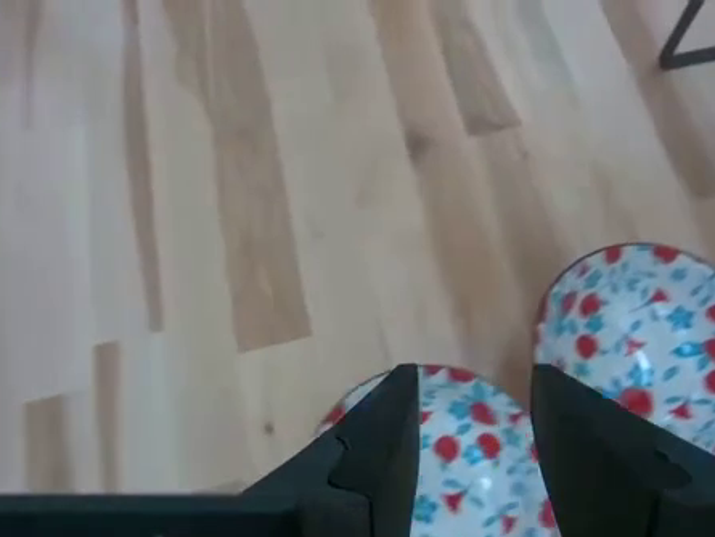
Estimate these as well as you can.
Query: Which side of the image, left or right, is nearer to the top floral bowl seen at (649, 323)?
Options: right | left
Result: right
Query: Splitting the image down the middle, would the left piece hold less or more of the top floral bowl seen at (649, 323) than the right piece?
Options: less | more
Result: less
Query: When the patterned mini bowl seen at (484, 532) is dragged toward the photo's centre, which side of it trails, left or right?
Options: left | right
Result: right
